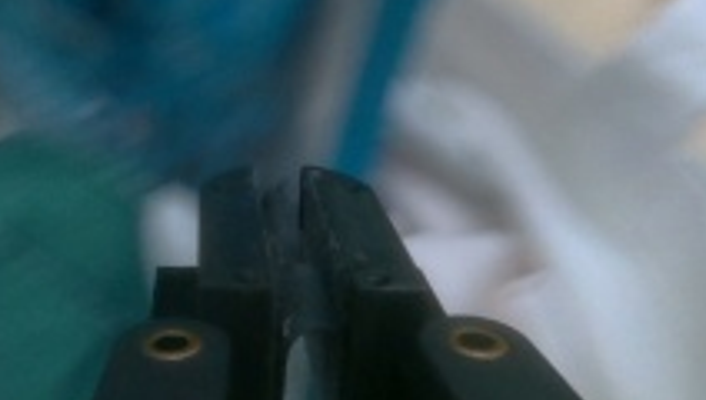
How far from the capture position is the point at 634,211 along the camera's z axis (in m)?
0.23

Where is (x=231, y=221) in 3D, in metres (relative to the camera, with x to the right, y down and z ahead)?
(-0.015, 0.003, 0.085)

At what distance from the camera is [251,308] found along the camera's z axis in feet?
0.24

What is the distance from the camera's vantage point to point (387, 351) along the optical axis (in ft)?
0.24

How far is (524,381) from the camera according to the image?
2.57 inches

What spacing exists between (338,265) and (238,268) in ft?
0.04

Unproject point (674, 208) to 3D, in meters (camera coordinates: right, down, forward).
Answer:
(0.089, 0.002, 0.227)

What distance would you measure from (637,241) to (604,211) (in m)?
0.01

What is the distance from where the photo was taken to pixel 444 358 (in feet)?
0.22

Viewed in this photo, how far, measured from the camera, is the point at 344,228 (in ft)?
0.28

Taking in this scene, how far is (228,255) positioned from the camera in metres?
0.08

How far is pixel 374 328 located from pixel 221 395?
0.02 meters

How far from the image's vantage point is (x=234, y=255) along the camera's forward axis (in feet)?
0.26

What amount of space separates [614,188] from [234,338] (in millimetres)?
180

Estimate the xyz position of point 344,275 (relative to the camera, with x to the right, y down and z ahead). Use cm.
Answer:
(-0.1, 0.8, 7.6)

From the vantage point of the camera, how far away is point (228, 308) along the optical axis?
7.3 centimetres
